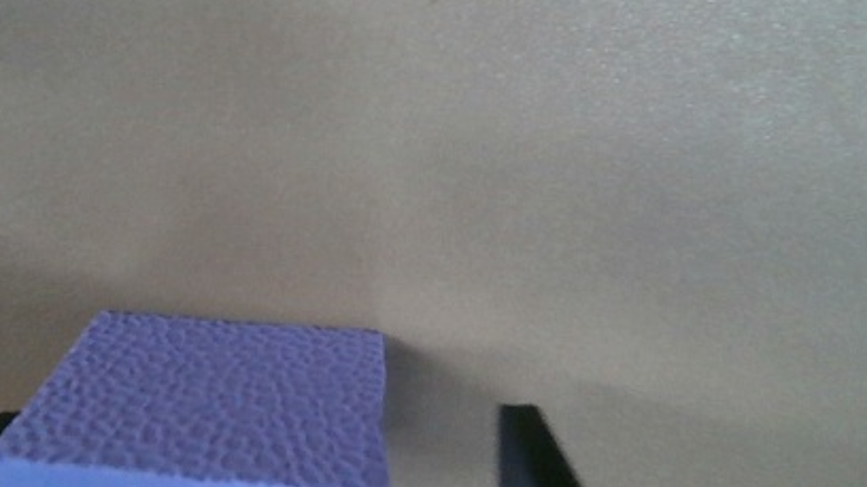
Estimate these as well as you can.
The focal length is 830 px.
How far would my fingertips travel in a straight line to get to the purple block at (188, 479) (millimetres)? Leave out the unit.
52

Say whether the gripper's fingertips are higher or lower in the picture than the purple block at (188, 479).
higher

